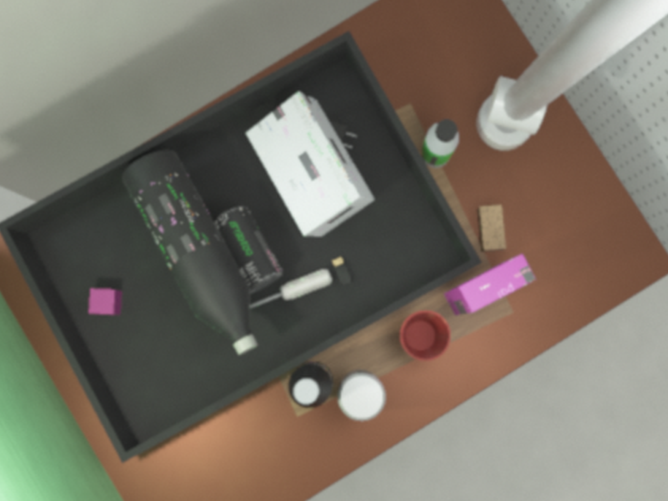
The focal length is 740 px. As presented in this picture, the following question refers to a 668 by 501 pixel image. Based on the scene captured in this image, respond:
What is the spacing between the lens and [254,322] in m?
1.151

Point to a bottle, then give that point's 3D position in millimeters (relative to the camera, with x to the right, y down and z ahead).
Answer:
[191,244], at (-201, -6, 1043)

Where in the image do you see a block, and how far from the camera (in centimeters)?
[105,302], 112.2 centimeters

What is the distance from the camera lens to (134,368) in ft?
3.760

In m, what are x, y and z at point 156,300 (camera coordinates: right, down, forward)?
(-0.279, 0.080, 1.158)

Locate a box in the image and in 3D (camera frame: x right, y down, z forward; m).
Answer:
[491, 229], at (0.241, -0.031, 1.140)

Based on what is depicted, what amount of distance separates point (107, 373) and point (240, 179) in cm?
36.7

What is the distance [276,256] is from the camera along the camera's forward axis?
1163 millimetres

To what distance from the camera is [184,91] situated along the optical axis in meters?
1.635

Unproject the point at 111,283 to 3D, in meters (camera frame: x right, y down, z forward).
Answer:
(-0.349, 0.053, 1.162)

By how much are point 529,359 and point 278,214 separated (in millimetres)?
452

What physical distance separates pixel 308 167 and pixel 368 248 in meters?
0.171

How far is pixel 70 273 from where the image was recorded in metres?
1.165

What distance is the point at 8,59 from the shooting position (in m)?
1.165

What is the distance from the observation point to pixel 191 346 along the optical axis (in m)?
1.148

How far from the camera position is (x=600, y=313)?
3.768 feet

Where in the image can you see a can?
[360, 395]
